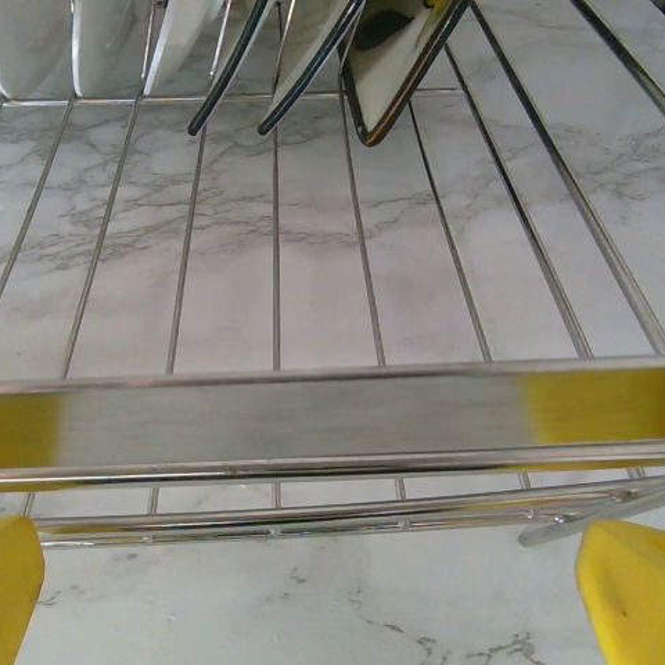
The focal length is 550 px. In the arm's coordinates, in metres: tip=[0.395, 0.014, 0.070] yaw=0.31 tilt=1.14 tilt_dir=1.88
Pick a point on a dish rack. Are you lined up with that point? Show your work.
Dish rack: at (276, 428)
Spot straight below the gripper: (309, 547)
Offset right in the image: about -0.003 m
Offset up in the image: about -0.005 m, ignoring height (the point only appears above the landing spot because of the viewpoint)
Image right, in the arm's axes = (cos(yaw), sin(yaw)) = (cos(0.31), sin(0.31)) = (0.952, 0.305)
Image up, in the arm's axes = (-sin(yaw), cos(yaw)) = (-0.305, 0.952)
Move = offset right * image right + offset up * image up = -0.003 * (0.952, 0.305) + (-0.005) * (-0.305, 0.952) = (-0.001, -0.006) m
Goal = tip + move = (0.395, 0.014) + (-0.001, -0.006) = (0.394, 0.008) m
Distance to move = sqrt((-0.001)^2 + (-0.006)^2) = 0.006 m
Lined up (within 0.02 m)? 0.006 < 0.02, so yes
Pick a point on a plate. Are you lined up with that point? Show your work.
Plate: at (24, 33)
Spot straight below the gripper: (309, 547)
Offset right in the image: about -0.110 m
Offset up in the image: about 0.190 m
Image right, in the arm's axes = (cos(yaw), sin(yaw)) = (cos(0.31), sin(0.31)) = (0.952, 0.305)
Image up, in the arm's axes = (-sin(yaw), cos(yaw)) = (-0.305, 0.952)
Move = offset right * image right + offset up * image up = -0.110 * (0.952, 0.305) + 0.190 * (-0.305, 0.952) = (-0.163, 0.147) m
Goal = tip + move = (0.395, 0.014) + (-0.163, 0.147) = (0.232, 0.161) m
Distance to move = sqrt((-0.163)^2 + 0.147^2) = 0.219 m
Lined up (within 0.02 m)? 0.219 >= 0.02, so no
